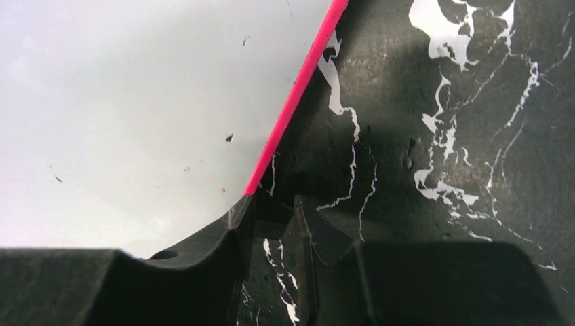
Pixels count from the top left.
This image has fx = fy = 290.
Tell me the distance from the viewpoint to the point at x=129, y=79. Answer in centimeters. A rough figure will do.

21 centimeters

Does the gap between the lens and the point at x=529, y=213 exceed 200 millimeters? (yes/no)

no

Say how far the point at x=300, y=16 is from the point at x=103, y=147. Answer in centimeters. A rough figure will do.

19 centimeters

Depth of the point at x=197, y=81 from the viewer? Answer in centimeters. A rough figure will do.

19 centimeters

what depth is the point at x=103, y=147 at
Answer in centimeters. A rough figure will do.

24 centimeters

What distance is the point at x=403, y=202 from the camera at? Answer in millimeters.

157 millimeters

